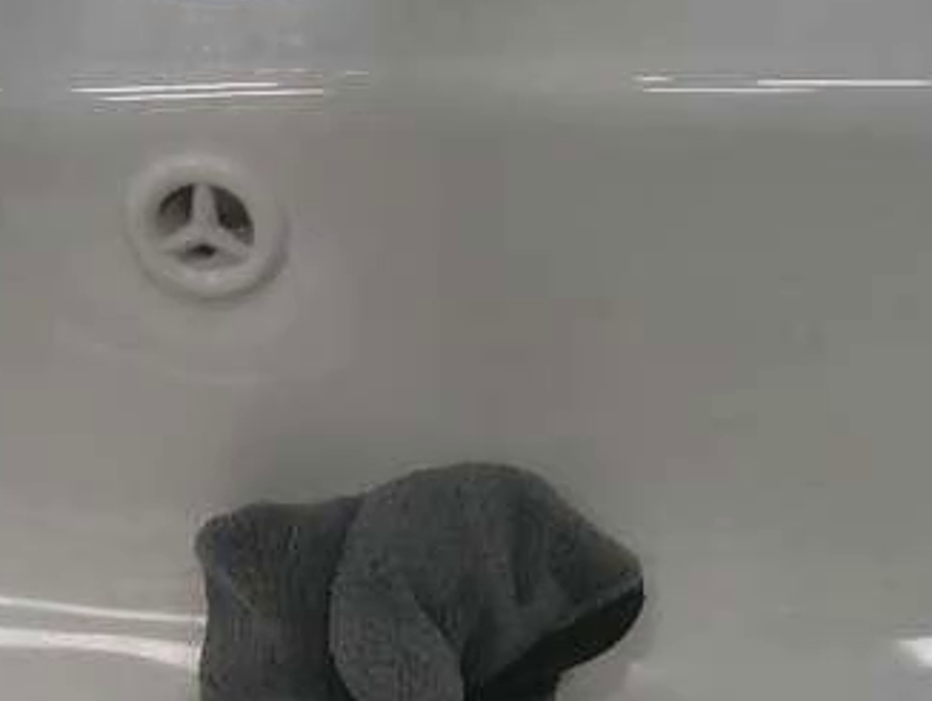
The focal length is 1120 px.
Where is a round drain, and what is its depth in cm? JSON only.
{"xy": [207, 230], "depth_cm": 20.3}
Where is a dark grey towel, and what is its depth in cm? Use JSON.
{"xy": [404, 625], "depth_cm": 18.6}
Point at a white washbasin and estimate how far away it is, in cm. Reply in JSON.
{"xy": [790, 187], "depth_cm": 19.0}
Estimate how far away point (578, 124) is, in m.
0.189
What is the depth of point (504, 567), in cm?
20.1
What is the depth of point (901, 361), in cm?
20.4
